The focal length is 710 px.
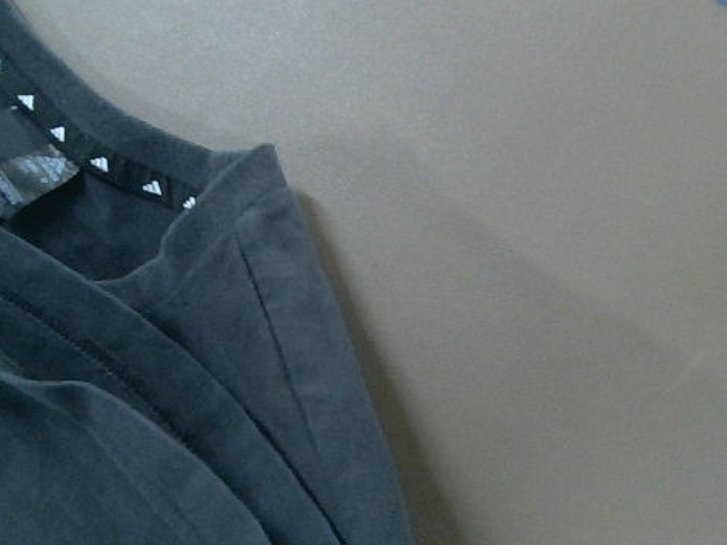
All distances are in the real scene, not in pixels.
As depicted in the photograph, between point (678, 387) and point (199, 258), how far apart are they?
0.144m

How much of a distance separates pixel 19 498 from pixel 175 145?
4.68 inches

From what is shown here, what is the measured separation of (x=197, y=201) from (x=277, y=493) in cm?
8.9

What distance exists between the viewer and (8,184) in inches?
9.13

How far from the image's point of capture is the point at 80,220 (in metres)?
0.233

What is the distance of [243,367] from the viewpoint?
20.1cm

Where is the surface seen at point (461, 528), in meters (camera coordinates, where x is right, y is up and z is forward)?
(0.029, -0.076, 0.210)

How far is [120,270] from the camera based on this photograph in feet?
0.750

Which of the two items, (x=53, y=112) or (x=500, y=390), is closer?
(x=500, y=390)

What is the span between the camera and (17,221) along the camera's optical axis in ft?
0.758

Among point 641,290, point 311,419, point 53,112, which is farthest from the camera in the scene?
point 53,112

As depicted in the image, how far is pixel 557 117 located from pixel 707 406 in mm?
95

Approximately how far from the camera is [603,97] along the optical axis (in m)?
0.218

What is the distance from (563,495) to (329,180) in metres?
0.119

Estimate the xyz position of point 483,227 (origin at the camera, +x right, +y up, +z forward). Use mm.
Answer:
(37, 14, 220)

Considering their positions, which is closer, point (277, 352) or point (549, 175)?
point (277, 352)

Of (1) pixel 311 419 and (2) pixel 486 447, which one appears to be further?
(2) pixel 486 447

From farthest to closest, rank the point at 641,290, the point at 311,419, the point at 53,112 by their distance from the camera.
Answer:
the point at 53,112
the point at 641,290
the point at 311,419

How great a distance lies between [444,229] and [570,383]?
2.34 inches

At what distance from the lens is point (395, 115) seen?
228 millimetres

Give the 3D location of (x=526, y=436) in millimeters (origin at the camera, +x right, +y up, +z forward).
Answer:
(48, -49, 210)

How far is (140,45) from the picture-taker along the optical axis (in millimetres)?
246

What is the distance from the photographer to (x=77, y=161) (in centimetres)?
23.5
